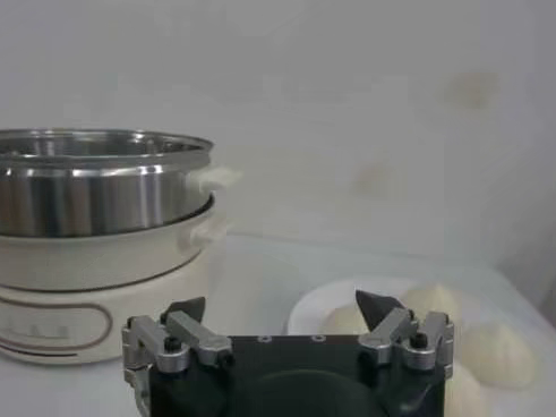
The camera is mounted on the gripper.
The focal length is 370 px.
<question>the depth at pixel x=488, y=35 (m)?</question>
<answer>It's roughly 0.639 m from the lens.</answer>
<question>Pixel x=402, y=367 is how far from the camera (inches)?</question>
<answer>Looks like 5.8 in.</answer>
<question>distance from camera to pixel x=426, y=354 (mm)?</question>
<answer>146 mm.</answer>
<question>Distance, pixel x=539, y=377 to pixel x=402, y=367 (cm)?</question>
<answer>~38.0 cm</answer>
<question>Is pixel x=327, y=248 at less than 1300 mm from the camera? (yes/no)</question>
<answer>Yes.</answer>
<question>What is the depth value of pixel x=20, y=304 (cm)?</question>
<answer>Roughly 34.7 cm.</answer>
